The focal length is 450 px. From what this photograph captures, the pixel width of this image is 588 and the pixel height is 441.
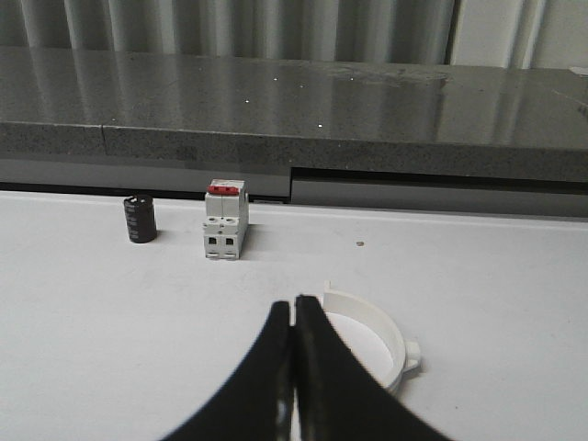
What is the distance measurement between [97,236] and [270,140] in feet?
0.745

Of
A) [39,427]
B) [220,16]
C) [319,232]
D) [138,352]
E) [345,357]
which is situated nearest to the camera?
[345,357]

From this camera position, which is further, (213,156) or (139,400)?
(213,156)

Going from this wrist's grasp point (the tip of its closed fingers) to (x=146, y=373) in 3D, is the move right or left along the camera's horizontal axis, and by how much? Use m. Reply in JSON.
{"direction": "left", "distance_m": 0.110}

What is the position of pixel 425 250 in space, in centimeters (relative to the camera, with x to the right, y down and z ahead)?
(15.0, 4.5, 50.6)

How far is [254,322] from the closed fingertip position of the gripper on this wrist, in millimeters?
286

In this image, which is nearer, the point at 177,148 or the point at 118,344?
the point at 118,344

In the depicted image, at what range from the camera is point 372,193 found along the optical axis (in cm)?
58.7

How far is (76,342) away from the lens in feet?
1.202

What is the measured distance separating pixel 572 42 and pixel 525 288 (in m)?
0.819

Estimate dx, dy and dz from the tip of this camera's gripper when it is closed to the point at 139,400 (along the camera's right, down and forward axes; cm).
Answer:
(-10.9, 10.0, 20.1)

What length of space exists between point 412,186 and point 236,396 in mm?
535

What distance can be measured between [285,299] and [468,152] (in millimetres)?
284

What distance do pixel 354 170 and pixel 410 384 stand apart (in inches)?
12.13

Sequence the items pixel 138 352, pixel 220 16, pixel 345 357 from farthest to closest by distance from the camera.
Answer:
pixel 220 16, pixel 138 352, pixel 345 357

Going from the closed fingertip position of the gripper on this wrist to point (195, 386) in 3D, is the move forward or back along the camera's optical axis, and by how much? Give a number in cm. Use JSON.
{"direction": "forward", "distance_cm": 21.2}

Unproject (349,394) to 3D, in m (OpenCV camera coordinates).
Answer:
(0.009, 0.029, 0.072)

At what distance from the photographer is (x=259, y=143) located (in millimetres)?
549

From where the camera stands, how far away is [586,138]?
22.18 inches

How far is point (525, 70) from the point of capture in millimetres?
1001

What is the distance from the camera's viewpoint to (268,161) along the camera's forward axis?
0.559 m

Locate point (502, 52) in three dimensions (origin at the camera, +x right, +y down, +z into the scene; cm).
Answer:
(47.2, -35.1, 102.1)

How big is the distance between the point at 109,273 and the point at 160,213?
0.131 meters

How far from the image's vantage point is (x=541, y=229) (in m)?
0.555

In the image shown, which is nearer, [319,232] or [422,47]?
[319,232]

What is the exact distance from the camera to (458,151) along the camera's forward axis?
532 millimetres

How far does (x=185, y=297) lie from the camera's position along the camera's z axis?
42.1 cm
